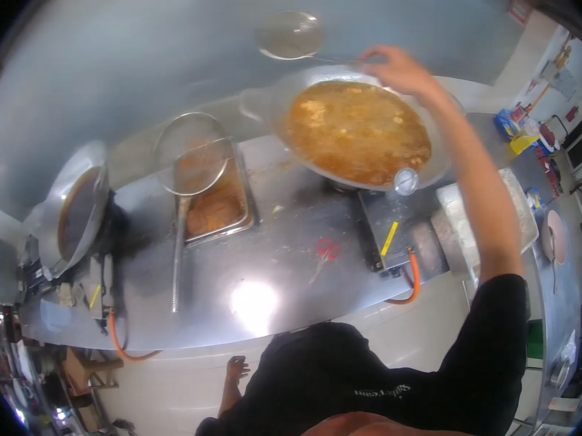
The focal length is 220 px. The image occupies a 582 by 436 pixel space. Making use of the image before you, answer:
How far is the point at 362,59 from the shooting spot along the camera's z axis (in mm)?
283

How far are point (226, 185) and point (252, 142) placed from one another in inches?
8.00

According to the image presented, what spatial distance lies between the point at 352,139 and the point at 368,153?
0.056 metres

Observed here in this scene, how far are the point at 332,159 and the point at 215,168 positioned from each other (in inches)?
16.40

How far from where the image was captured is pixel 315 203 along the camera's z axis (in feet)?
2.409

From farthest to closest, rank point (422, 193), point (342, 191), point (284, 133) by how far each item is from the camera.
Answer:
point (342, 191)
point (422, 193)
point (284, 133)

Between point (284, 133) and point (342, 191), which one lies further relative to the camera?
point (342, 191)

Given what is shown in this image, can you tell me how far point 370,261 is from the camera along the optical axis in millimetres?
666

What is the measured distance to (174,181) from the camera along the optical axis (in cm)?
74.5

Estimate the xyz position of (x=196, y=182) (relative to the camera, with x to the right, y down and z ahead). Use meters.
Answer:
(-0.325, -0.122, 0.719)

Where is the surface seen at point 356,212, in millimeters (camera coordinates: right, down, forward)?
(215, -20, 714)

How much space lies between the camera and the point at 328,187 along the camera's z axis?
0.755m

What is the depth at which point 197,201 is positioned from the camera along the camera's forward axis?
27.32 inches

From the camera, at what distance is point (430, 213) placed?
65.1 centimetres

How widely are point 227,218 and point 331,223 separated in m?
0.322

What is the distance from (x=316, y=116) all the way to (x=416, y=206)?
43.0cm

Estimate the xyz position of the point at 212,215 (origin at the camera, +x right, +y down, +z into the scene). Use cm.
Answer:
(-24.7, -0.9, 67.1)

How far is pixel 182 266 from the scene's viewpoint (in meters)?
0.665

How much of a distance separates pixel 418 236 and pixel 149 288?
3.165 feet

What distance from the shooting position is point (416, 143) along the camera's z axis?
52.7cm

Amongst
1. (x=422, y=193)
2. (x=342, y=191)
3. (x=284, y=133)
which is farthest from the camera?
(x=342, y=191)

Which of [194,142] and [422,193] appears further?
[194,142]

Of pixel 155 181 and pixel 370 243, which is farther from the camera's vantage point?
pixel 155 181
